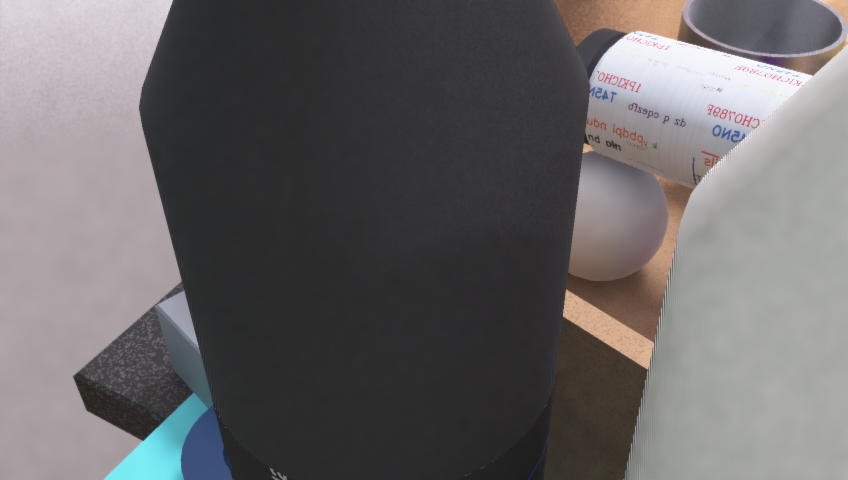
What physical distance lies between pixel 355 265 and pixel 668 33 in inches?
20.09

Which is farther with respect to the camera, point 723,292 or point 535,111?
point 535,111

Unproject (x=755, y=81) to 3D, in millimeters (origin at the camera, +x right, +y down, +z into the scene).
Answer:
(136, -65, 366)

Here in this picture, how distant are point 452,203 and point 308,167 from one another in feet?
0.079

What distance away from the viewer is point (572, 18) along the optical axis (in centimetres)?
51.3

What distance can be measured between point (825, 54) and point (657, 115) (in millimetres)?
142

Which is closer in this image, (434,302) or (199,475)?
(434,302)

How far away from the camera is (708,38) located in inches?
18.80

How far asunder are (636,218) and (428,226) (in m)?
0.295

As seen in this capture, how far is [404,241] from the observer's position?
14.8 centimetres

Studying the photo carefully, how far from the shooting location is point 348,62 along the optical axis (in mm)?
138

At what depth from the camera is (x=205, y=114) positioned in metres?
0.148

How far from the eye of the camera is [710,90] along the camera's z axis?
0.372 m

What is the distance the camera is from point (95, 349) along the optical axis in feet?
2.735

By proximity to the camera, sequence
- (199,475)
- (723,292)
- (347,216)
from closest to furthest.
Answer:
(723,292) < (347,216) < (199,475)

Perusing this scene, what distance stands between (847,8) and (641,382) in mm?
558

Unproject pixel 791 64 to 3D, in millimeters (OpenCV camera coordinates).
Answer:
(191, -91, 464)

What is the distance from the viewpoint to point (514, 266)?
164 millimetres

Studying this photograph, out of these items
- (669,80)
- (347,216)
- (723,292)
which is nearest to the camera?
(723,292)

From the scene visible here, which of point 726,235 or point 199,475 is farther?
point 199,475

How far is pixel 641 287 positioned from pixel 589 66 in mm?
122

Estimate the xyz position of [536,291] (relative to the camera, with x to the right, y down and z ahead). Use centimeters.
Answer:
(2.2, 1.0, 17.5)

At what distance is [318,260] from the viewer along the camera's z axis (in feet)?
0.494
